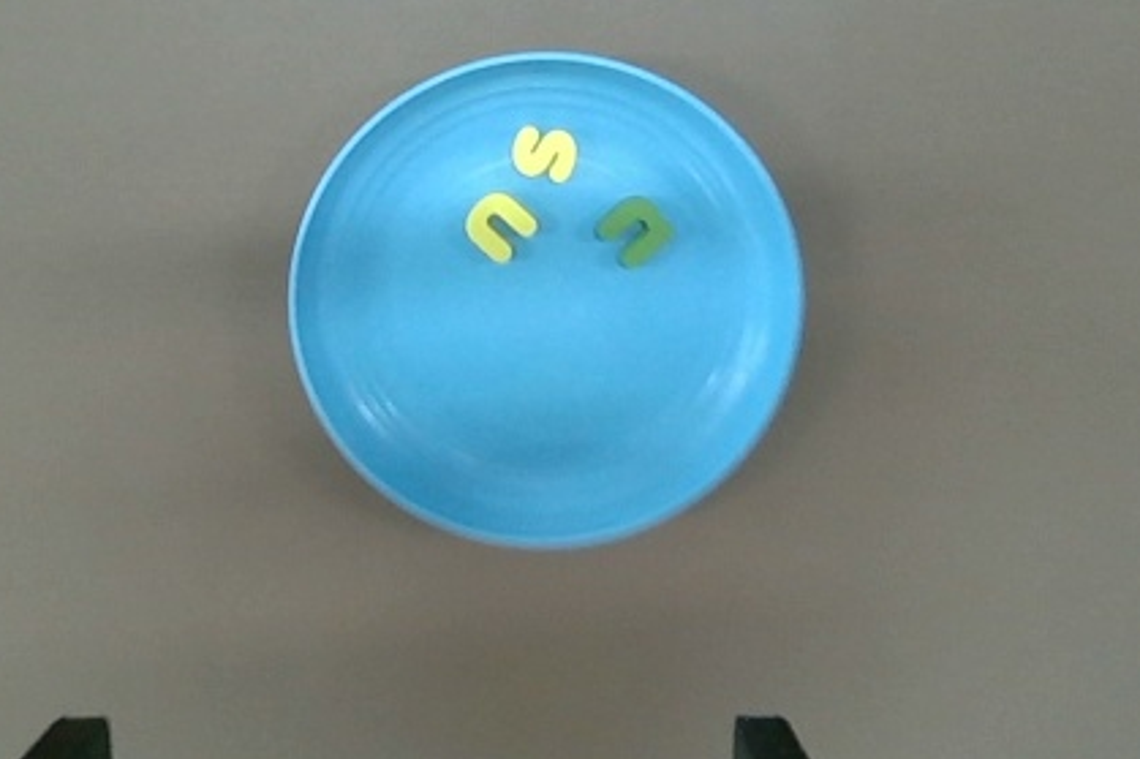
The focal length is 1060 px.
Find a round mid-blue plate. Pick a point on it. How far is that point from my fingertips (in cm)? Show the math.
Where the fingertips would meet: pixel (426, 739), depth ≈ 16.4 cm
Round mid-blue plate: pixel (548, 281), depth ≈ 41.8 cm
Forward = object depth - fingertip depth = 41.8 - 16.4 = 25.4 cm
Right of the fingertips ≈ 3.2 cm
Down from the fingertips ≈ -8.6 cm
Total distance = √(forward² + right² + down²) = √(25.4² + 3.2² + (-8.6)²) = 27.0 cm
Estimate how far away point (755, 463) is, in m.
0.447
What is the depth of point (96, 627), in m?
0.476
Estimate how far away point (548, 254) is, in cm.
41.5
